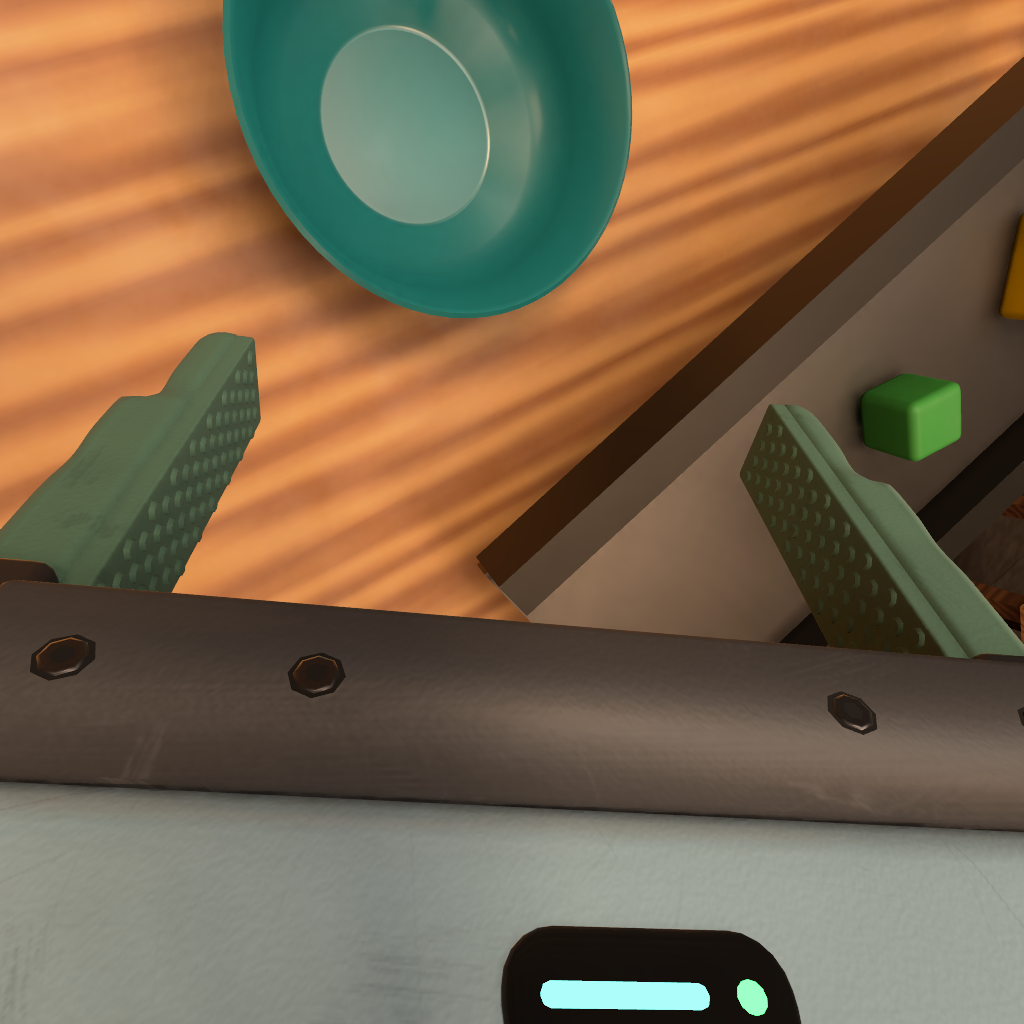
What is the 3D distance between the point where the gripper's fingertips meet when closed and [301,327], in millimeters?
157

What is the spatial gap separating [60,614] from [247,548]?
23.1 centimetres

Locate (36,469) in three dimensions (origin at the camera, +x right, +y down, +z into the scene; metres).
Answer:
(-0.168, -0.015, 0.240)

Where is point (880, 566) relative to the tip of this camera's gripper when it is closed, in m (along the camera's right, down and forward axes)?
(0.058, 0.031, -0.042)

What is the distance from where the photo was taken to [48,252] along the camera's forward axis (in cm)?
22.9

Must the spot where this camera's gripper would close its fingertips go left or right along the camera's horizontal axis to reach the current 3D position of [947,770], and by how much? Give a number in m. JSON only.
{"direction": "right", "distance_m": 0.039}

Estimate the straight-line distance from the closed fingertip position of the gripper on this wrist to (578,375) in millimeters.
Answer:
195

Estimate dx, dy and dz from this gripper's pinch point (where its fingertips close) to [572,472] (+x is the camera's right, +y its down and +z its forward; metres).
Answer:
(0.023, 0.007, 0.121)

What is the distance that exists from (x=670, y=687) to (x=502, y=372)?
0.267 metres

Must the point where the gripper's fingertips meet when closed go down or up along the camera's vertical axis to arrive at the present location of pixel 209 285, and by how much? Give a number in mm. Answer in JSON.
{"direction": "up", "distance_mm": 62}

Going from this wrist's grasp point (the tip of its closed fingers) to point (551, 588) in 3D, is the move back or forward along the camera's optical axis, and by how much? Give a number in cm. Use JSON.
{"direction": "forward", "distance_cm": 10.5}

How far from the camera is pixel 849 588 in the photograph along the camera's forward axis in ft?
0.382

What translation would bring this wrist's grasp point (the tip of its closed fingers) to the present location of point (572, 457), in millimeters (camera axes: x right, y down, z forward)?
(30, -5, 196)

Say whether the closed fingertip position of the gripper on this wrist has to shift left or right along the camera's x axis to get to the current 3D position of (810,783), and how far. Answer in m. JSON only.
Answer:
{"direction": "right", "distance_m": 0.025}

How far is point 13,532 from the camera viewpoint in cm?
8.4

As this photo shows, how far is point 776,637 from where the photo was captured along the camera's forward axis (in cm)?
33.8

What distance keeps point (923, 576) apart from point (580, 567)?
180mm

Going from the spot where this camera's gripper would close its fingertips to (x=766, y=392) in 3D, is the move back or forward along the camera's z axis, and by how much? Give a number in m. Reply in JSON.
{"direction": "forward", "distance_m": 0.109}

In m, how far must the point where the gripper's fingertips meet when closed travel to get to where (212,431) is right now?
0.063

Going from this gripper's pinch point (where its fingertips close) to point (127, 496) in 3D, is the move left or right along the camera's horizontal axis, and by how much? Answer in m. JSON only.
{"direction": "left", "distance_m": 0.054}
